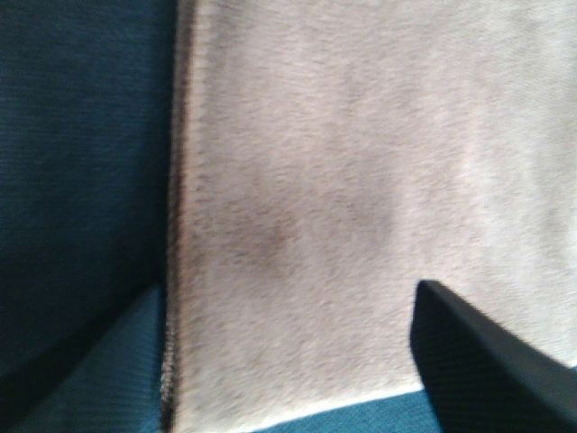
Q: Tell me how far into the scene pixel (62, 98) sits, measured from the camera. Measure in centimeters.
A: 9.7 centimeters
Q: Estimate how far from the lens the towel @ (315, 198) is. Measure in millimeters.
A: 129 millimeters
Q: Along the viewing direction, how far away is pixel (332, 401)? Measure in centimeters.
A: 14.6 centimeters
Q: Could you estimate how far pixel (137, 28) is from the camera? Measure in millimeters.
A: 102 millimeters
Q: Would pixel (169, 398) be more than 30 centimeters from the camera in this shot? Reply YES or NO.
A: NO
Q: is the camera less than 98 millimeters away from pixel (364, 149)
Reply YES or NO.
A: NO
